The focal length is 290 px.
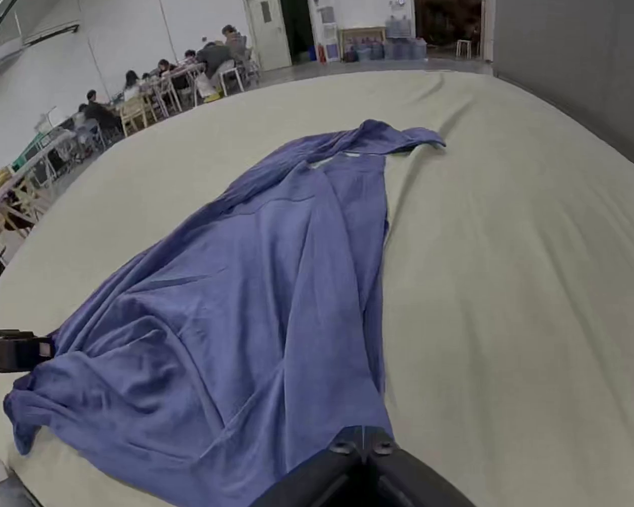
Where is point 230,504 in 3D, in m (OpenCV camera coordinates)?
(-0.072, 0.174, 0.147)

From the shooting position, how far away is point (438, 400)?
16.6 centimetres

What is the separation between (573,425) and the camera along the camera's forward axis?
0.119m

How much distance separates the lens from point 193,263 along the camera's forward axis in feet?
1.071

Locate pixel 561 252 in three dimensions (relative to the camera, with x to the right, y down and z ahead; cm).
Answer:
(25.5, -1.2, 22.8)

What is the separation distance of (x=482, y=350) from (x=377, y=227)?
0.535 ft

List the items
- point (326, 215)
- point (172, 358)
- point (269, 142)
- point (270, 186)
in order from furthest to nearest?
1. point (269, 142)
2. point (270, 186)
3. point (326, 215)
4. point (172, 358)

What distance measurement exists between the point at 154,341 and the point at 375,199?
287 mm

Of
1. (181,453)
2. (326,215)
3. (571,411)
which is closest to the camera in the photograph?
(571,411)

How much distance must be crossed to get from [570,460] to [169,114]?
20.573 feet

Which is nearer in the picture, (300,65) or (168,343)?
(168,343)

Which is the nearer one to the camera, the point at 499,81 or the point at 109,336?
the point at 109,336

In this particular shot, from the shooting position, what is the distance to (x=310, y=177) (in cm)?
38.5

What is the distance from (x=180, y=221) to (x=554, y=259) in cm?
49.1

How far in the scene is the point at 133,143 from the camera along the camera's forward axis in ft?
3.666

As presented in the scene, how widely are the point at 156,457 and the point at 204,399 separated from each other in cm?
7.2

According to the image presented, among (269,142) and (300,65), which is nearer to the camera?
(269,142)

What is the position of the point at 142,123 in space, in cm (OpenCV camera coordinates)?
(-339.5, -260.9, 462.7)

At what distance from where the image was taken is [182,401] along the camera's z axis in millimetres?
207

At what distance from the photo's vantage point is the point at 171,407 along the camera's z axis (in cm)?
20.5

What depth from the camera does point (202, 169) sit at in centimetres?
54.9

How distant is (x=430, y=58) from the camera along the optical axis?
502.3 cm

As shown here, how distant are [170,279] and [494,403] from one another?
346mm
